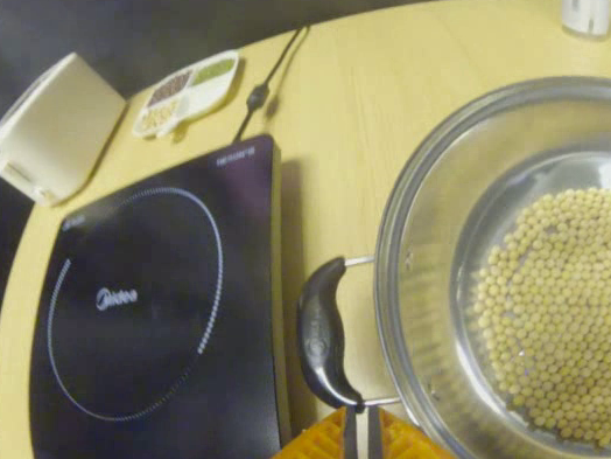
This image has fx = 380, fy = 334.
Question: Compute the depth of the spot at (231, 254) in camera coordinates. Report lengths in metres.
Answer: 0.235 metres

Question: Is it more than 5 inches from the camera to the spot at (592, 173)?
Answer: yes

